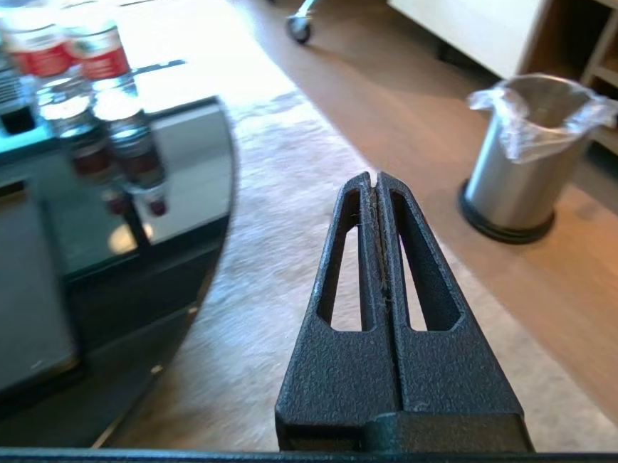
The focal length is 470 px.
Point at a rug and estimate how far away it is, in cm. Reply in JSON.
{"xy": [208, 407], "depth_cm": 78.8}
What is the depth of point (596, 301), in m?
0.958
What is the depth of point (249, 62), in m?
1.542
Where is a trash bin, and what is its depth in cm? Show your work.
Pixel: (550, 112)
Endpoints: (471, 225), (562, 79)
Size in pixels = sqrt((562 - 471)^2 + (225 - 79)^2) = 172 px
Physical size ≈ 36.5 cm
Depth = focal length * physical size / size in pixels = 470 * 36.5 / 172 = 99.7 cm
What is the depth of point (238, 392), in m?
0.806
